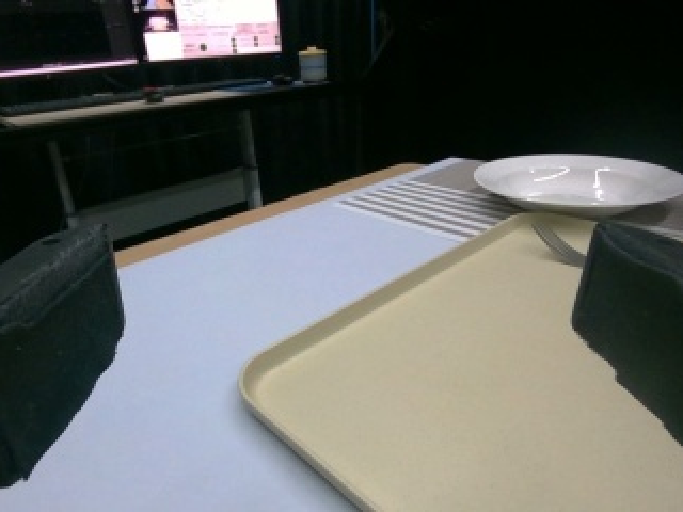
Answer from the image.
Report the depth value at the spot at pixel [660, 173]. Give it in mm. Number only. 535
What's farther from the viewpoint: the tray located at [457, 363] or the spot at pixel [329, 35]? spot at pixel [329, 35]
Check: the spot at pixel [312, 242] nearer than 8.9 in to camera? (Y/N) N
